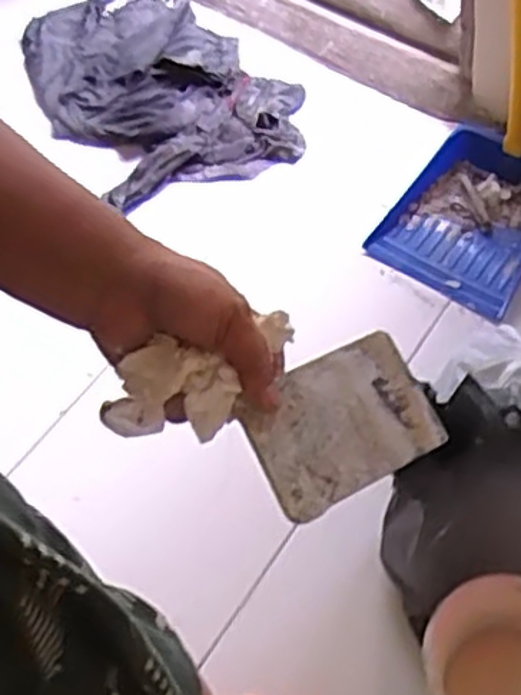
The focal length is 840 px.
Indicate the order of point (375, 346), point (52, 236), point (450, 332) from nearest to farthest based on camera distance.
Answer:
point (52, 236)
point (375, 346)
point (450, 332)

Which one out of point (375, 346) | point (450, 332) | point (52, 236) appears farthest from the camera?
point (450, 332)

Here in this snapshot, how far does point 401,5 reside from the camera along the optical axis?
4.583 feet

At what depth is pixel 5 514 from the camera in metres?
0.542

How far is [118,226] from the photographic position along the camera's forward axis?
446 millimetres

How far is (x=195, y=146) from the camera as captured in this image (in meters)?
1.442

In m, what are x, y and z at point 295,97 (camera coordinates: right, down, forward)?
(0.063, -0.450, 1.472)

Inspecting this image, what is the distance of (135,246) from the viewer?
44.7cm

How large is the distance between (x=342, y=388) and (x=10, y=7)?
170.7 centimetres

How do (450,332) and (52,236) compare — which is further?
(450,332)

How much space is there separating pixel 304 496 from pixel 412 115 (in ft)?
3.635

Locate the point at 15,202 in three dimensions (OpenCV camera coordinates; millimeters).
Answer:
(-120, -74, 438)

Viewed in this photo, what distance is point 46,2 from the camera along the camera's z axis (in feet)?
6.235

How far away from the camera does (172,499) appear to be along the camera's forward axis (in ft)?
4.154

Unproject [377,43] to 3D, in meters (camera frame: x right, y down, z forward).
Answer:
(0.209, -0.553, 1.454)

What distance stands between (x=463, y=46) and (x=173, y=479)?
0.827 meters

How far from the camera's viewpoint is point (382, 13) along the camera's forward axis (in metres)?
1.424

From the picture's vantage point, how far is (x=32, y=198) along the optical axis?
0.437 metres

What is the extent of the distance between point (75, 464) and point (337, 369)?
2.832ft

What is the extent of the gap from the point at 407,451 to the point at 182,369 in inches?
5.37

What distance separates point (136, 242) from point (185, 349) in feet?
0.209
